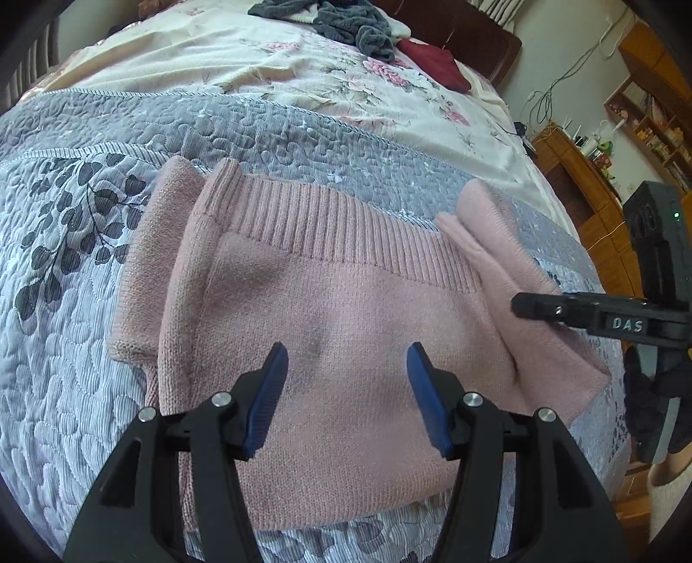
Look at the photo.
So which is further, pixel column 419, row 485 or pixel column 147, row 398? pixel column 419, row 485
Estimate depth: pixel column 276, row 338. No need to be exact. around 7 inches
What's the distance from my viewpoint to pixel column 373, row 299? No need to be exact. around 8 inches
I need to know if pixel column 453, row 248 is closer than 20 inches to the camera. yes
